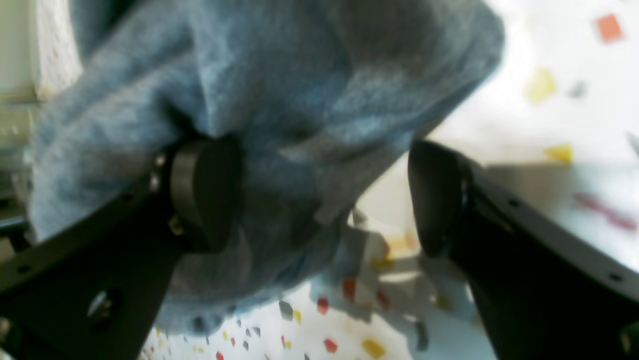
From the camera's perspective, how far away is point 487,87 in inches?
3.60

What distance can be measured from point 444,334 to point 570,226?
0.068m

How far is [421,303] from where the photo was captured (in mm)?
126

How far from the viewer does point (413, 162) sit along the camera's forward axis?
0.092m

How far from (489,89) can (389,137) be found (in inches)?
1.45

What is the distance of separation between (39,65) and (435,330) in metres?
0.592

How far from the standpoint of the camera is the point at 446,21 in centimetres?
8.1

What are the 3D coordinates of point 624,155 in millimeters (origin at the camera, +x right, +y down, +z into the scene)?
(92, -7, 81)

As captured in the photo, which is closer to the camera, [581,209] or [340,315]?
[581,209]

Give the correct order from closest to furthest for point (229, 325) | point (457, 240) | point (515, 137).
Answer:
point (457, 240), point (515, 137), point (229, 325)

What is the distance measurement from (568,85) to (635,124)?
0.068ft

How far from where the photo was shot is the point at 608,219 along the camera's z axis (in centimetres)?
8.5

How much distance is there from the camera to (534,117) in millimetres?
92

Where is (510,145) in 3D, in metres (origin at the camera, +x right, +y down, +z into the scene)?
(0.068, -0.012, 0.097)

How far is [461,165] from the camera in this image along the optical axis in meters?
0.072

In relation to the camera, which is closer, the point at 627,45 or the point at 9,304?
the point at 9,304

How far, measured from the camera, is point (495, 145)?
9.9 centimetres

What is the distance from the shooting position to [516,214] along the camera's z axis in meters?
0.060

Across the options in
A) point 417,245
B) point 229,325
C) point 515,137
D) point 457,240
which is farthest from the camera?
point 229,325

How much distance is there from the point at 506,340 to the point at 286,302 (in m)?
0.141

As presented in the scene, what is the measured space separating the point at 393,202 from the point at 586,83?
7.4 cm

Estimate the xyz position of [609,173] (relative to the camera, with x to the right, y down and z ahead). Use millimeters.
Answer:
(90, -2, 84)
